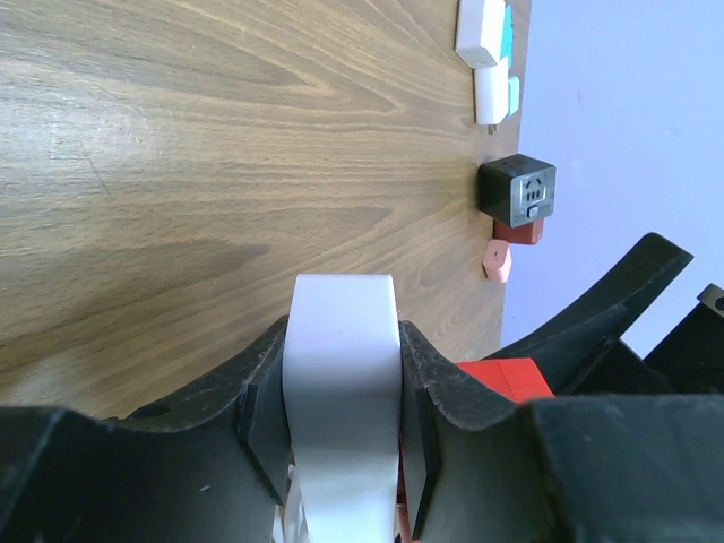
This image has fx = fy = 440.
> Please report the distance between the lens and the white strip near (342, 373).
Approximately 11.2 cm
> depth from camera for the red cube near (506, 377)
Approximately 16.8 cm
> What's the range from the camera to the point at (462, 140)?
Approximately 43.8 cm
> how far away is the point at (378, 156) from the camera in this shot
Approximately 29.7 cm
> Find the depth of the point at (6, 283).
Approximately 12.2 cm
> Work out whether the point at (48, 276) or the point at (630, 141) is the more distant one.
The point at (630, 141)
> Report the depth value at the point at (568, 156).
Approximately 66.6 cm
